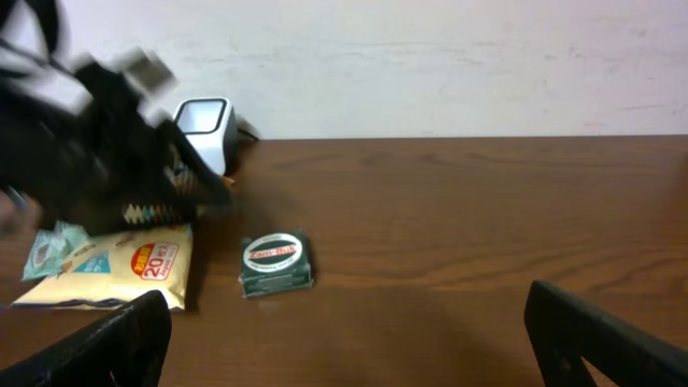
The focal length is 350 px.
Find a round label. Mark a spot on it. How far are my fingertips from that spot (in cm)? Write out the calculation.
Where the fingertips would meet: at (340, 320), depth: about 9.5 cm
Round label: at (273, 252), depth: about 32.8 cm
Ahead = object depth - fingertip depth = 32.8 - 9.5 = 23.3 cm
Right of the fingertips: about -6.3 cm
Down from the fingertips: about 2.1 cm
Straight-line distance = sqrt(ahead^2 + right^2 + down^2) = sqrt(23.3^2 + (-6.3)^2 + 2.1^2) = 24.2 cm
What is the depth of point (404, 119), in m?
0.590
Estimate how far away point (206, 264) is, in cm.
35.5
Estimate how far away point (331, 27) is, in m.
0.520
